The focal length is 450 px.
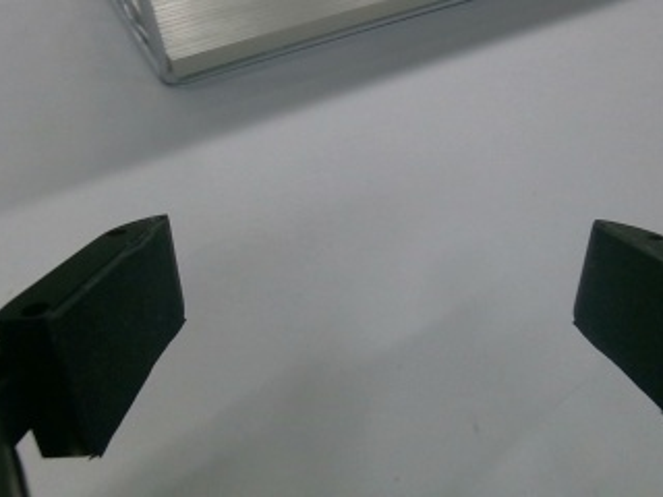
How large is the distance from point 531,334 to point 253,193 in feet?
0.375

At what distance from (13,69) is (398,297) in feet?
0.727

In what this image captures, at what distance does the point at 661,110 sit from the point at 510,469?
7.82 inches

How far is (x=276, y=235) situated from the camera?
0.167m

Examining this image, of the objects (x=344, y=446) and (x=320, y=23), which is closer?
(x=344, y=446)

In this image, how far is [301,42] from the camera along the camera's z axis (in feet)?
0.776

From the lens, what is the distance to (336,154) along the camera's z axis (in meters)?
0.194

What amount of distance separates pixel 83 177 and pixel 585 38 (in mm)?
275

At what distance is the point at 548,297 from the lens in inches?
6.04

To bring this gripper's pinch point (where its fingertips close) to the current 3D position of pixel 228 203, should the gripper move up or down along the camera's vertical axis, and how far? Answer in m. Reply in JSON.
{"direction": "up", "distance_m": 0.024}

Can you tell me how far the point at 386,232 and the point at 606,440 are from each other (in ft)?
0.312

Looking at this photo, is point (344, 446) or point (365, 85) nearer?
point (344, 446)

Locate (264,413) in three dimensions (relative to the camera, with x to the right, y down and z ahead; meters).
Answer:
(-0.019, 0.047, 0.129)

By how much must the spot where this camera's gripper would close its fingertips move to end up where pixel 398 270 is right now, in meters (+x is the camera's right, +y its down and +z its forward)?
(0.010, 0.001, 0.047)

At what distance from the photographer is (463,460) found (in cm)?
12.2

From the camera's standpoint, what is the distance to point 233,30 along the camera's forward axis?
0.224m

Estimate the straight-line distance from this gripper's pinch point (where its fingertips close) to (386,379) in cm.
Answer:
4.1

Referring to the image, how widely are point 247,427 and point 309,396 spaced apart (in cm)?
1.9

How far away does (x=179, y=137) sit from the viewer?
0.651 ft

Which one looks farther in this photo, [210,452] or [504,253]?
[504,253]

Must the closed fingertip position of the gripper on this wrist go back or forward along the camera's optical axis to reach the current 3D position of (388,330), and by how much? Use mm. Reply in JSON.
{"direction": "forward", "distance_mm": 33}

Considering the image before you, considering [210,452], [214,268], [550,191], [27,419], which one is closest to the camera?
[27,419]

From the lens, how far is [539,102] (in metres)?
0.219

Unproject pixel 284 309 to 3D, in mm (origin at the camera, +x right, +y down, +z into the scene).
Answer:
(-15, 20, 149)

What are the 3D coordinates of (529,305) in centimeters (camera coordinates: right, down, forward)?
(6.8, 2.0, 15.2)

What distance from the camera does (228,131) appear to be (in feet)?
0.661

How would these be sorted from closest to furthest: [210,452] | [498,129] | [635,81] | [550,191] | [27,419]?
[27,419]
[210,452]
[550,191]
[498,129]
[635,81]
